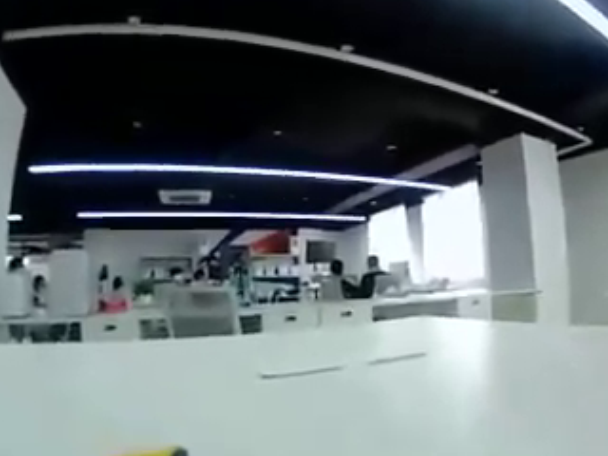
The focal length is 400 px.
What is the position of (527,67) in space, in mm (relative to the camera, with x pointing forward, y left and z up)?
(3120, -1975, 1579)

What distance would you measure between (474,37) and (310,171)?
325.2 centimetres

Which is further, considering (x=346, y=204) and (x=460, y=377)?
(x=346, y=204)

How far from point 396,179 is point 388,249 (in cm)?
132.6

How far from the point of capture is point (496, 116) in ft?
13.636

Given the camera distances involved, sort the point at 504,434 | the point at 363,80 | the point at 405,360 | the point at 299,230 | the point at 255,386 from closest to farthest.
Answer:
1. the point at 504,434
2. the point at 255,386
3. the point at 405,360
4. the point at 363,80
5. the point at 299,230

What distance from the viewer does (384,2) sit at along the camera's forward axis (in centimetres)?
257.3

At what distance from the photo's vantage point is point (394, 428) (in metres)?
0.326

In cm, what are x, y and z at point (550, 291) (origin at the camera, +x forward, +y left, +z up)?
(399.4, -284.3, -72.3)

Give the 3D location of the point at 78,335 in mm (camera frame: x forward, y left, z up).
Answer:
(2189, 1474, -606)

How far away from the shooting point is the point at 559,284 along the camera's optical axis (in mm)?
4049

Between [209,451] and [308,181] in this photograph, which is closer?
[209,451]

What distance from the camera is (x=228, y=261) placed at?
6.557 metres

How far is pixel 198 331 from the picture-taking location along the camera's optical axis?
2.209 meters

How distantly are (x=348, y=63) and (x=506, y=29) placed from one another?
138.4 centimetres

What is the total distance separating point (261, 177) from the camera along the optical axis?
5.999m

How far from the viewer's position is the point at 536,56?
115.43 inches

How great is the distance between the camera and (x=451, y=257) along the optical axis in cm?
583.8

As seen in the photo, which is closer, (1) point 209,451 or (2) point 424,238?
(1) point 209,451

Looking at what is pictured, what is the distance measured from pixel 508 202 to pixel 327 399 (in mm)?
4674

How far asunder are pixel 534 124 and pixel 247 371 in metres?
4.791

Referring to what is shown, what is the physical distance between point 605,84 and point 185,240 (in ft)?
21.973

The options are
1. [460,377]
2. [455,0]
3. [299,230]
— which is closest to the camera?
[460,377]
